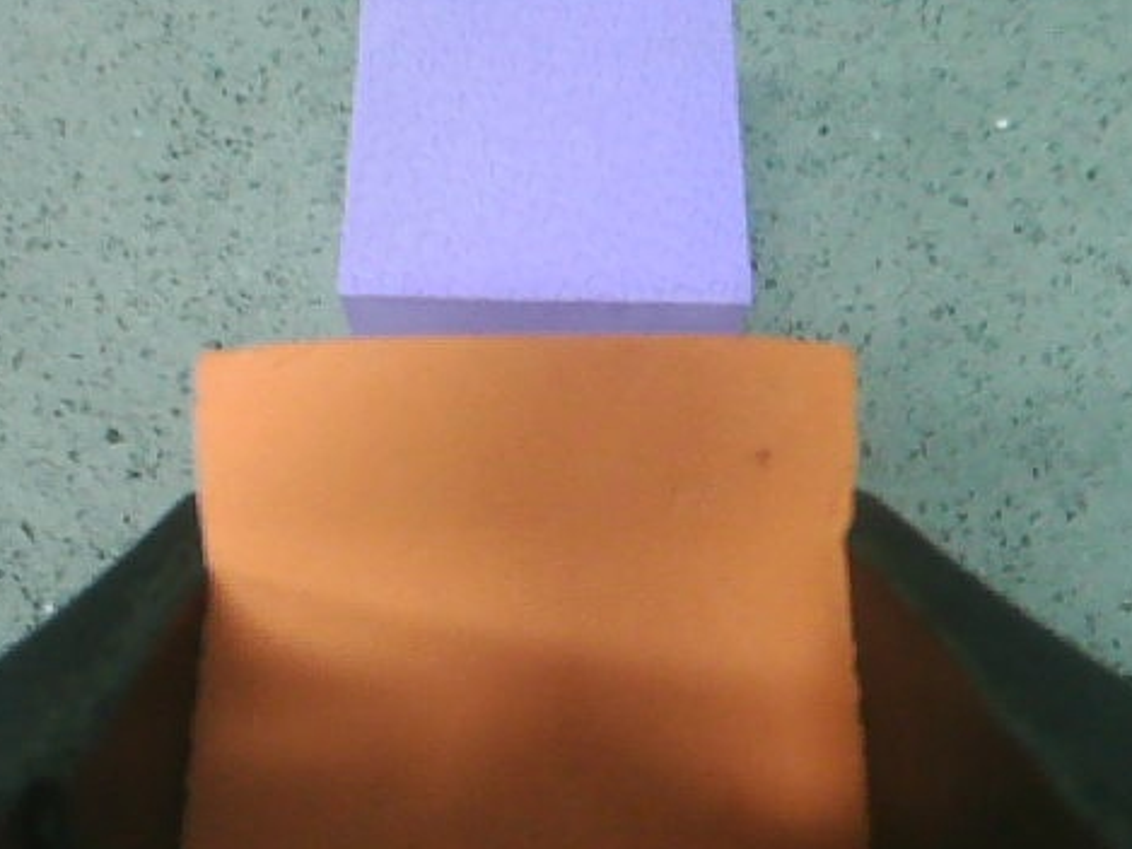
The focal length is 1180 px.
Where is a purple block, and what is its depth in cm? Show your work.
Pixel: (549, 157)
Endpoints: (351, 149), (742, 149)
Apparent span = 742 - 351 = 391 px
True span ~ 5.9 cm
Depth = focal length * true span / apparent span = 1180 * 5.9 / 391 = 17.8 cm
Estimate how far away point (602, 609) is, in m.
0.101
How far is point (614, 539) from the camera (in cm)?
10.2
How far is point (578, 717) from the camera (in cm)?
9.9
